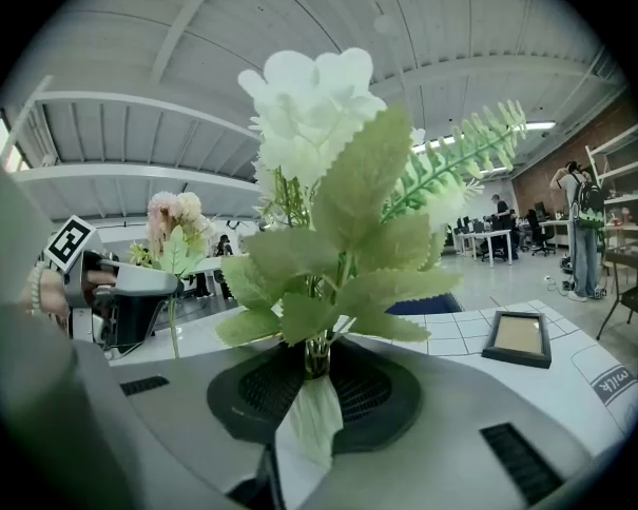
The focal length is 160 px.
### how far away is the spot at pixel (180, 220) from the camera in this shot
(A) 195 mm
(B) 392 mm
A

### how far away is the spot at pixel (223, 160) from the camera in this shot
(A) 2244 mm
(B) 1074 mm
B

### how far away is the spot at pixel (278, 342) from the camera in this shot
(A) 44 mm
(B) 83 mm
B

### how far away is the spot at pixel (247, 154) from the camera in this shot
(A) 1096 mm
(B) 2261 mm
A

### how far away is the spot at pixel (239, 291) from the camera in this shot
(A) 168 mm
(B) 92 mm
B

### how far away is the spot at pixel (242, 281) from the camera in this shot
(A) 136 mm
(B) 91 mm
B

